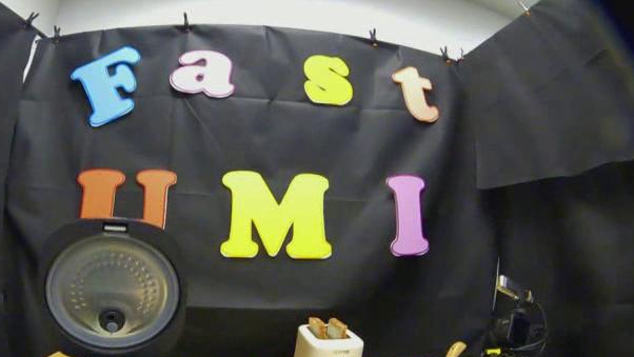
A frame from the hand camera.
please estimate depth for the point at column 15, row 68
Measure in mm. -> 781 mm
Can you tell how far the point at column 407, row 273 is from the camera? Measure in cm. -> 108.3 cm
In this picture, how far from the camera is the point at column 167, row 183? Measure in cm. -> 96.9 cm
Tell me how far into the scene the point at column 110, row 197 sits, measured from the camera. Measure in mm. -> 882 mm
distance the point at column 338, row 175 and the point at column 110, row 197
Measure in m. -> 0.749 m
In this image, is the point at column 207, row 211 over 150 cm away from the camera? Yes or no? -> No
